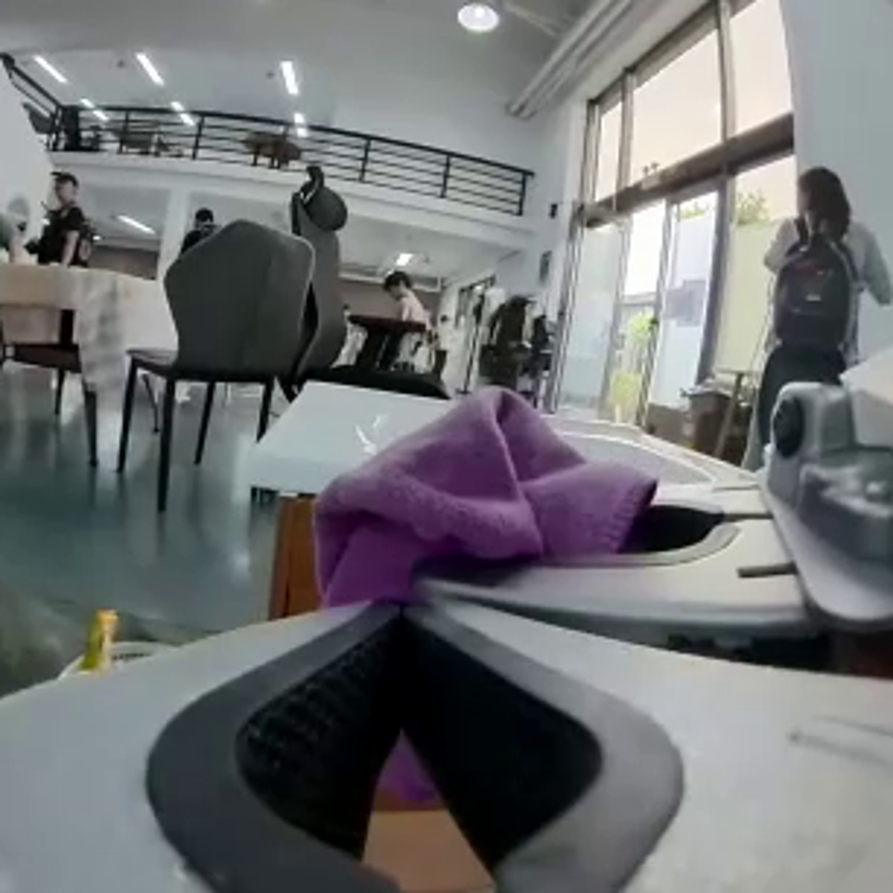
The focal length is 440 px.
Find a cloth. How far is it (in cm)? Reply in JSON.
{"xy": [488, 482], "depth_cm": 11.8}
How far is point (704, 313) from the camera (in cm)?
336.0
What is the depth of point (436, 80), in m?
5.50
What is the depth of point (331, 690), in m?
0.08
